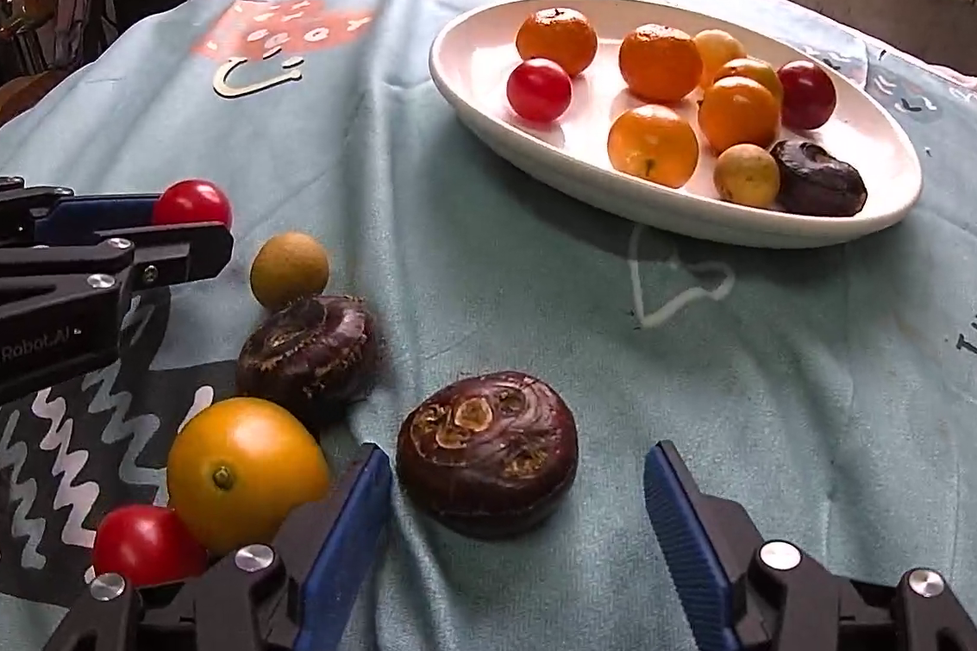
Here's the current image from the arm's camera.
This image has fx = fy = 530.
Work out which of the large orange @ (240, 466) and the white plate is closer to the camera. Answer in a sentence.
That's the large orange.
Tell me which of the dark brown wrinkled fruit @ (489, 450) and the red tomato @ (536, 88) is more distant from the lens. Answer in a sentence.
The red tomato is farther.
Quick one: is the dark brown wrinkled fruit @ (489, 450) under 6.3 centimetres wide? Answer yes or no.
yes
